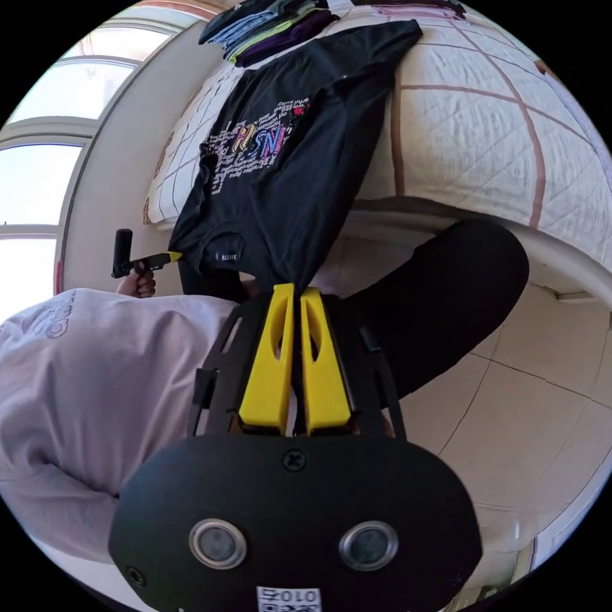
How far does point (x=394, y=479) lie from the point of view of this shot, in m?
It's about 0.038 m away.
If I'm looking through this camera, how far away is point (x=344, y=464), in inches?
1.7 in or so.
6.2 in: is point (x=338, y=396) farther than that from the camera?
no
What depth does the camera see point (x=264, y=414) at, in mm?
The depth is 58 mm.
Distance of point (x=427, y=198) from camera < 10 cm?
no
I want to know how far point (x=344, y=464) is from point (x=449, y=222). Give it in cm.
~22.8 cm
